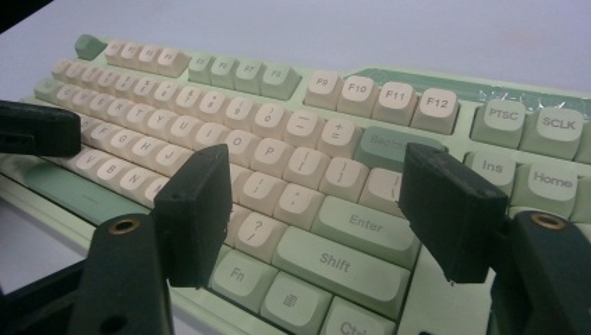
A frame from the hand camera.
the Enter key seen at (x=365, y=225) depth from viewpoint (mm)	119
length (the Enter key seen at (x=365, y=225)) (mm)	39
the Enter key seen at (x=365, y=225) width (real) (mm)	16
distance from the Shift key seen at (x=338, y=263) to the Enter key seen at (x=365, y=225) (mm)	18
